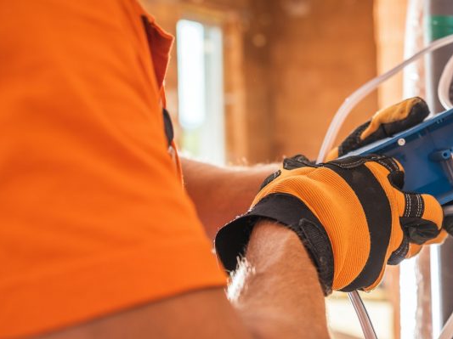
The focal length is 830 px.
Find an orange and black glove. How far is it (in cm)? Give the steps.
Location: (341, 217)
Edge pixels: (220, 229), (441, 219)
Size in pixels = √((441 − 220)² + (229 − 219)²) = 221 px
True size ≈ 16.6 cm
Distance = focal length × true size ÷ size in pixels = 830 × 16.6 ÷ 221 = 62.3 cm
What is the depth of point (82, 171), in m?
0.46
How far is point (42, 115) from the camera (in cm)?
46.1
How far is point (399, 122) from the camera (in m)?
0.71
